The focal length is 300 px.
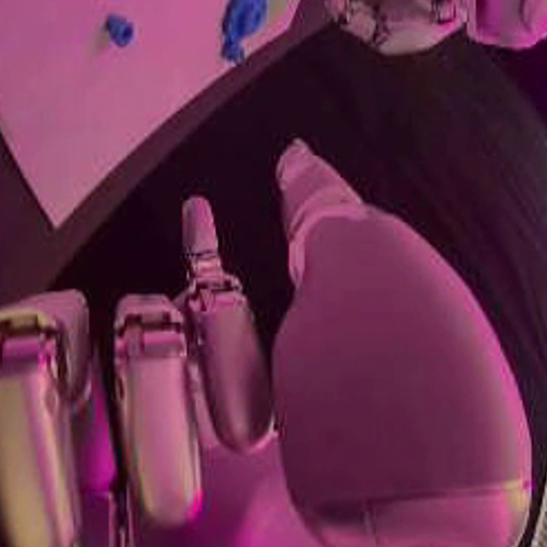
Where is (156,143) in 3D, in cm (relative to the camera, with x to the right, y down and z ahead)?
(-13.0, -11.5, 30.3)

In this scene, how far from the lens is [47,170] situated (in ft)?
0.568

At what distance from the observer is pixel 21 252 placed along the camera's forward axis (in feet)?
0.647

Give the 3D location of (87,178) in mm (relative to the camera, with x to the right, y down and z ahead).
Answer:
(-162, -65, 225)

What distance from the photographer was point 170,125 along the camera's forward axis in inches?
11.88

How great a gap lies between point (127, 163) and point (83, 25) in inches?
6.03

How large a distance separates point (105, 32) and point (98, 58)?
0.016 meters

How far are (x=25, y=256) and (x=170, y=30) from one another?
0.196m

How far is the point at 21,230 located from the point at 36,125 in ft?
0.269

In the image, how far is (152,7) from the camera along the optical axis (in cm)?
16.7

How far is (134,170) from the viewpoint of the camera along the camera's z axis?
29.6 cm

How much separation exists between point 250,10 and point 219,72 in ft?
0.253

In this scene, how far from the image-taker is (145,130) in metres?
0.264

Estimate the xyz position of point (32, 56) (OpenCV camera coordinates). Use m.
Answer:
(-0.130, -0.092, 0.111)

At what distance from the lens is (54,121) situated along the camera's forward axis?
6.08 inches

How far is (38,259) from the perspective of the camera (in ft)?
0.743

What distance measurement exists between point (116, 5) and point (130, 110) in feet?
0.288

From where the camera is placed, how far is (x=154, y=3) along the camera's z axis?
0.166 meters
